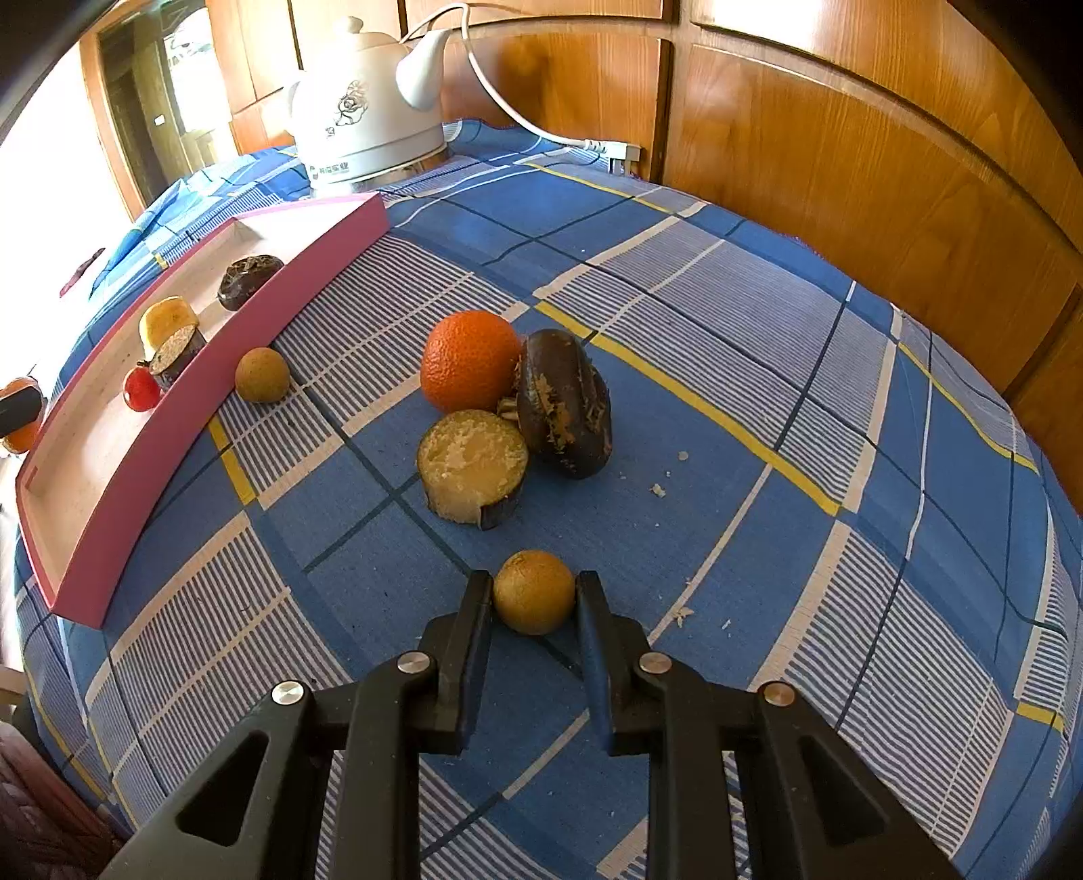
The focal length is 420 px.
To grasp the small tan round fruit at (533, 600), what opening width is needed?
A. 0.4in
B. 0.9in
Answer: B
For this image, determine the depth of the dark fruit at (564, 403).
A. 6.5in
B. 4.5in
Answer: B
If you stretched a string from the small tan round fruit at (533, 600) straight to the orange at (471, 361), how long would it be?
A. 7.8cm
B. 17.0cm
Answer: A
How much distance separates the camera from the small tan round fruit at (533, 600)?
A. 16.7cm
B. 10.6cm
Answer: B
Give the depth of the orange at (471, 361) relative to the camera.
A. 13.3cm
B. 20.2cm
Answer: A
